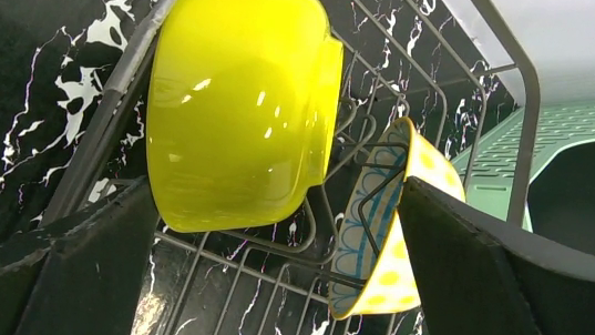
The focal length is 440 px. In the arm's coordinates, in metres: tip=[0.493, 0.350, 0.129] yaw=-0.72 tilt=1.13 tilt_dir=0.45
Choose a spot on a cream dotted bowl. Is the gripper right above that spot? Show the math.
Cream dotted bowl: pixel (389, 292)
Spot straight below the gripper: (146, 185)
Error right in the image: about 0.085 m
Error up in the image: about -0.052 m
Image right, in the arm's axes = (cos(yaw), sin(yaw)) = (cos(-0.72), sin(-0.72)) = (0.752, -0.659)
Image up, in the arm's axes = (-sin(yaw), cos(yaw)) = (0.659, 0.752)
Move = error right * image right + error up * image up = 0.085 * (0.752, -0.659) + (-0.052) * (0.659, 0.752) = (0.030, -0.095) m
Target = tip + move = (0.493, 0.350) + (0.030, -0.095) = (0.523, 0.255) m
Distance to move = sqrt(0.030^2 + (-0.095)^2) = 0.100 m
Lined up (within 0.02 m)? 0.100 >= 0.02, so no
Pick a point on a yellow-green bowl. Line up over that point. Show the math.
Yellow-green bowl: pixel (244, 89)
Spot straight below the gripper: (146, 185)
Error right in the image: about -0.020 m (as if seen from straight overhead; perspective puts the point's pixel right of the landing spot)
Error up in the image: about 0.030 m
Image right, in the arm's axes = (cos(yaw), sin(yaw)) = (cos(-0.72), sin(-0.72)) = (0.752, -0.659)
Image up, in the arm's axes = (-sin(yaw), cos(yaw)) = (0.659, 0.752)
Move = error right * image right + error up * image up = -0.020 * (0.752, -0.659) + 0.030 * (0.659, 0.752) = (0.005, 0.036) m
Target = tip + move = (0.493, 0.350) + (0.005, 0.036) = (0.498, 0.386) m
Distance to move = sqrt(0.005^2 + 0.036^2) = 0.036 m
Lined up before moving (within 0.02 m)? 0.036 >= 0.02, so no
